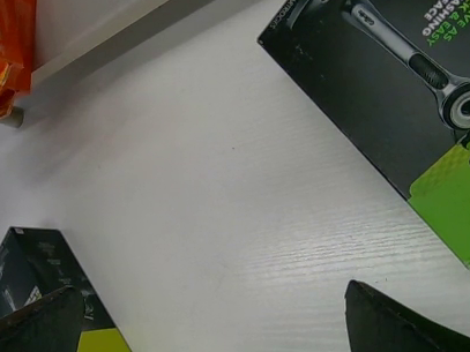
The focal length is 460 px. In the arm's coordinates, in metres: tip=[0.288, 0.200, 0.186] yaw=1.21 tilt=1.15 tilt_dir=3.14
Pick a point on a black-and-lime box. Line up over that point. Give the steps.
Black-and-lime box: pixel (453, 75)
Where the gripper would land: (387, 299)
Error right in the image ≈ 0.058 m
Error up in the image ≈ 0.100 m
Image right, in the arm's axes = (cos(yaw), sin(yaw)) = (cos(1.21), sin(1.21)) = (0.353, 0.936)
Image up, in the arm's axes = (-sin(yaw), cos(yaw)) = (-0.936, 0.353)
Move = error right * image right + error up * image up = 0.058 * (0.353, 0.936) + 0.100 * (-0.936, 0.353) = (-0.073, 0.090) m
Target = tip + move = (0.288, 0.200) + (-0.073, 0.090) = (0.215, 0.290) m
Distance to move = sqrt((-0.073)^2 + 0.090^2) = 0.116 m
Already lined up (within 0.02 m)? 0.116 >= 0.02, so no
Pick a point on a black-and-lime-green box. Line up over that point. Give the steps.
Black-and-lime-green box: pixel (35, 262)
Where the gripper would land: (387, 299)
Error right in the image ≈ -0.302 m
Error up in the image ≈ 0.039 m
Image right, in the arm's axes = (cos(yaw), sin(yaw)) = (cos(1.21), sin(1.21)) = (0.353, 0.936)
Image up, in the arm's axes = (-sin(yaw), cos(yaw)) = (-0.936, 0.353)
Move = error right * image right + error up * image up = -0.302 * (0.353, 0.936) + 0.039 * (-0.936, 0.353) = (-0.143, -0.269) m
Target = tip + move = (0.288, 0.200) + (-0.143, -0.269) = (0.145, -0.069) m
Distance to move = sqrt((-0.143)^2 + (-0.269)^2) = 0.305 m
Already lined up (within 0.02 m)? 0.305 >= 0.02, so no
